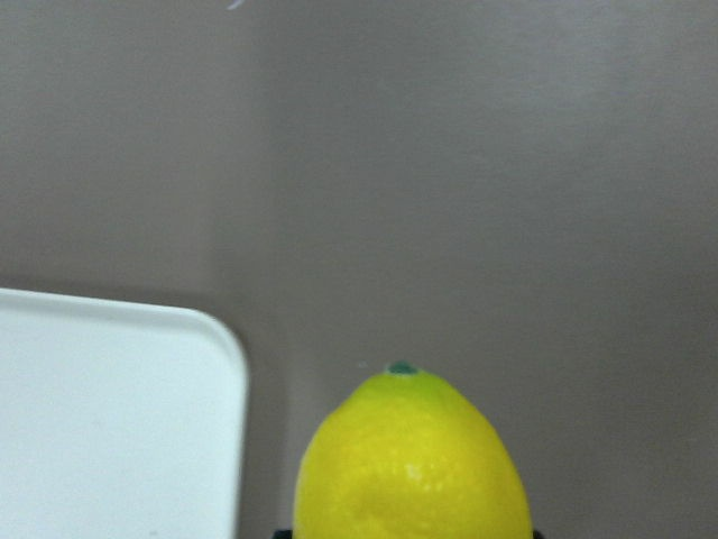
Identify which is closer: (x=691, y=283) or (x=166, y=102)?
(x=691, y=283)

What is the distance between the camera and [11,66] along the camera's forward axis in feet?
0.980

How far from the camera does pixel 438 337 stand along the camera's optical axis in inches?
9.54

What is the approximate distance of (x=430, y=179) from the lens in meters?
0.247

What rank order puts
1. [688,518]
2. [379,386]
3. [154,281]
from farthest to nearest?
[154,281] → [688,518] → [379,386]

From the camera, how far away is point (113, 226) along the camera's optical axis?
0.278 m

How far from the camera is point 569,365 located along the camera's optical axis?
0.757 ft

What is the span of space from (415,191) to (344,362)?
8.9cm

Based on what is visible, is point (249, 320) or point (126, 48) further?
point (126, 48)

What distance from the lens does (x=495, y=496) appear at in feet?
0.448

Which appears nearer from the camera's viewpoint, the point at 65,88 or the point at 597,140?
the point at 597,140

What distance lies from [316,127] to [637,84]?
149 mm

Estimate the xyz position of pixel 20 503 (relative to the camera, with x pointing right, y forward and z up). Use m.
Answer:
(-0.182, 0.277, -0.126)

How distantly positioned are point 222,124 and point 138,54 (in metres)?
0.066

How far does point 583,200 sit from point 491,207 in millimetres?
40

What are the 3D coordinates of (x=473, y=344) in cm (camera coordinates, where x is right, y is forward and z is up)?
(5.2, 23.9, -3.5)

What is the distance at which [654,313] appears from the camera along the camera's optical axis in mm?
226

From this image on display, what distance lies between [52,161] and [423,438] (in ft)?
0.866

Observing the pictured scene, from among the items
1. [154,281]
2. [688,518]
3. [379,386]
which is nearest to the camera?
[379,386]

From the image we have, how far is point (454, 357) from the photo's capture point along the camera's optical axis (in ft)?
0.789

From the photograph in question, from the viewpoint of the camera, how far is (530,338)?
0.770 ft

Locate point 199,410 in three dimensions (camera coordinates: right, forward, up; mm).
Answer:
(-81, 261, -72)

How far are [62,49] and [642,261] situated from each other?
323 mm
